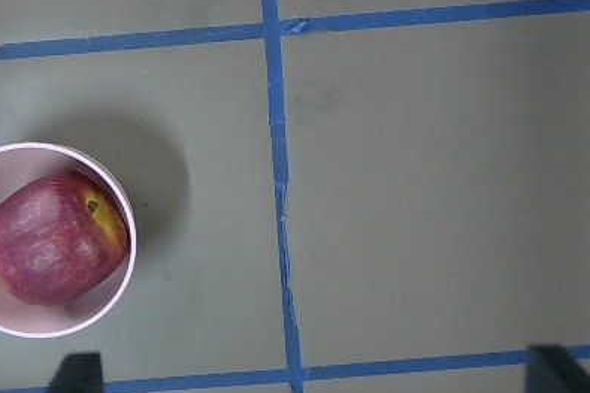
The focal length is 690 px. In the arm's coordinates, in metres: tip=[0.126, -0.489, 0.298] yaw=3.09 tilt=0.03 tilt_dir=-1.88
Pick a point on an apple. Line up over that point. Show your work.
Apple: pixel (57, 236)
Going straight down, the gripper lands at: (277, 168)
Error right in the picture ≈ -0.132 m
Error up in the picture ≈ -0.029 m
Picture right, in the arm's axes = (cos(yaw), sin(yaw)) = (cos(3.09), sin(3.09)) = (-0.999, 0.052)
Picture up, in the arm's axes = (-sin(yaw), cos(yaw)) = (-0.052, -0.999)
Move = error right · picture right + error up · picture up = -0.132 · (-0.999, 0.052) + (-0.029) · (-0.052, -0.999) = (0.133, 0.022) m
New position = tip + move = (0.126, -0.489) + (0.133, 0.022) = (0.259, -0.467) m
Distance to move = √(0.133² + 0.022²) = 0.135 m
Lined up already (within 0.02 m)? 0.135 ≥ 0.02, so no
